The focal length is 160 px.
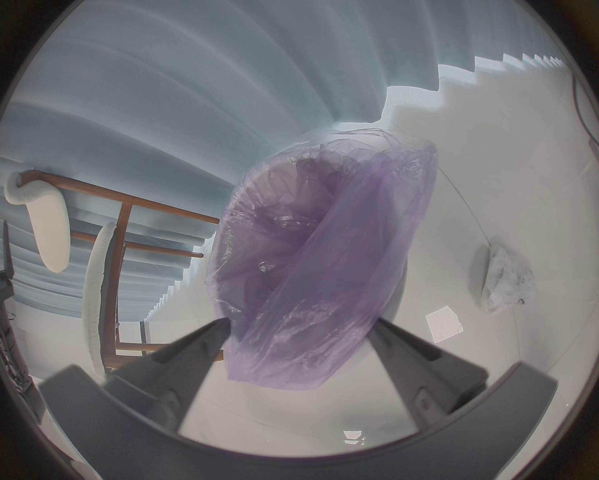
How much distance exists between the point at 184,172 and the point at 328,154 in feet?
1.397

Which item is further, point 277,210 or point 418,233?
point 418,233

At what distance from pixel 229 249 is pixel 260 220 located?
6.1 centimetres

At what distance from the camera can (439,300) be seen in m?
0.228

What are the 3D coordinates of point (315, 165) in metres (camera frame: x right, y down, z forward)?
(0.017, -0.076, 0.156)

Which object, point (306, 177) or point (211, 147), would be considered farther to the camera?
point (211, 147)

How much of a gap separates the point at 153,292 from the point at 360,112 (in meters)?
1.482

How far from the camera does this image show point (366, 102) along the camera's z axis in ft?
0.912

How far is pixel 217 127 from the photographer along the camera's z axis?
0.294m

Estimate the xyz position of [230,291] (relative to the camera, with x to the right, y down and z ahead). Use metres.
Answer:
(-0.091, 0.067, 0.201)

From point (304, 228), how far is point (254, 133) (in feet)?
0.978

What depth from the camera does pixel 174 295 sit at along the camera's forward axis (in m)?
0.927

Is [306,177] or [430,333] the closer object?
[306,177]

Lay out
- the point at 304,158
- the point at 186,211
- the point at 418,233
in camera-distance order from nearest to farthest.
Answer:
the point at 304,158, the point at 418,233, the point at 186,211

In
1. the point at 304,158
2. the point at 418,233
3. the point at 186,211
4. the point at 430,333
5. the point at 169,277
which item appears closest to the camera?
the point at 304,158

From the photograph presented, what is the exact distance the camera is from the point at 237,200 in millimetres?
216

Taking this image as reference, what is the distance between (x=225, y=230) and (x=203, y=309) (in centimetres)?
68.2

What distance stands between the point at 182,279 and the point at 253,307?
3.098 feet

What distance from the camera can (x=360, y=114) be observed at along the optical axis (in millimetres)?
324

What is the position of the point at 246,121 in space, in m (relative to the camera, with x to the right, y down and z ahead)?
(-0.123, -0.276, 0.315)

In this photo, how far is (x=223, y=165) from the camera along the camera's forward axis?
35.1cm

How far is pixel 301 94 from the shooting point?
0.273 metres

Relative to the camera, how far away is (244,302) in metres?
0.197
